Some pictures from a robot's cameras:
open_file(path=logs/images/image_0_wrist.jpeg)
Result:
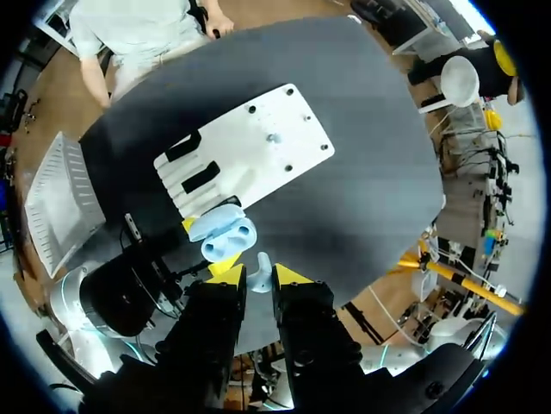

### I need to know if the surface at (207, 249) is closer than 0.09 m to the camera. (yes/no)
No.

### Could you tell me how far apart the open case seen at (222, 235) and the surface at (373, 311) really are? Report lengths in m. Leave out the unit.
1.840

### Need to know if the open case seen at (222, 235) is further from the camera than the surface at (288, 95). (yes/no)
No.

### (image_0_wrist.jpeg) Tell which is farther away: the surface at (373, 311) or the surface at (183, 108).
surface at (373, 311)

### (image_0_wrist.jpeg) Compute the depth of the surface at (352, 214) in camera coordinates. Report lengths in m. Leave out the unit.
0.342

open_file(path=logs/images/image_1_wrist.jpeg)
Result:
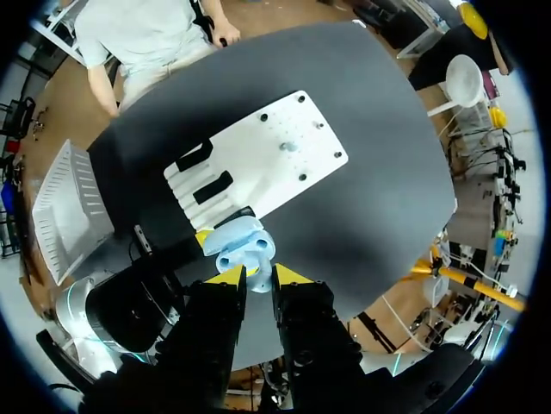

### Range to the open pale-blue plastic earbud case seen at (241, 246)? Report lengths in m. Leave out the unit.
0.133

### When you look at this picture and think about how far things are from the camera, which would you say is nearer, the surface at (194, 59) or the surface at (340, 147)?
surface at (340, 147)

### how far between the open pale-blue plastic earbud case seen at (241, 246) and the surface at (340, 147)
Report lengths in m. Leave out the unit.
0.266

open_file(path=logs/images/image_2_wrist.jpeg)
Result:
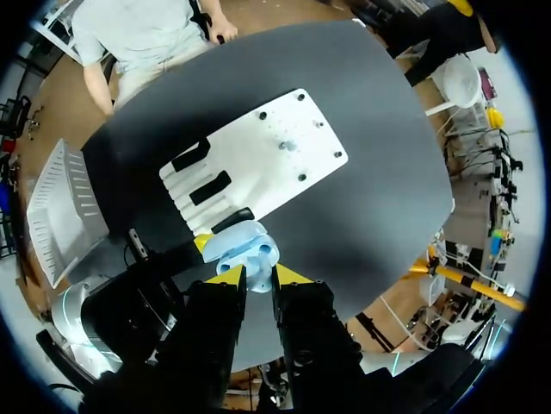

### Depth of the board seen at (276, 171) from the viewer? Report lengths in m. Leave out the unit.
0.290

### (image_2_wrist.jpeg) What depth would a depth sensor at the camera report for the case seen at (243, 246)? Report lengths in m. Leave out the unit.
0.125

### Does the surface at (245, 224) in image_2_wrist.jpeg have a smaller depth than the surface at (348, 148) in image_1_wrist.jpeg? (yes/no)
Yes.

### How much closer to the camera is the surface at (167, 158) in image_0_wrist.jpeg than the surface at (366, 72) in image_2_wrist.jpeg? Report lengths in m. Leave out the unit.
0.049

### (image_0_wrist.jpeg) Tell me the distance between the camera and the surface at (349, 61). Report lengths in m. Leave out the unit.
0.311

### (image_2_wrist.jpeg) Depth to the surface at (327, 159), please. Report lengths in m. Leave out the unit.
0.298

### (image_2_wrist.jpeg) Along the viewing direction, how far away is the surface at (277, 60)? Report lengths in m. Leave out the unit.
0.285

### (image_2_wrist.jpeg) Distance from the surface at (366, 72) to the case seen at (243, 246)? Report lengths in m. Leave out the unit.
0.463

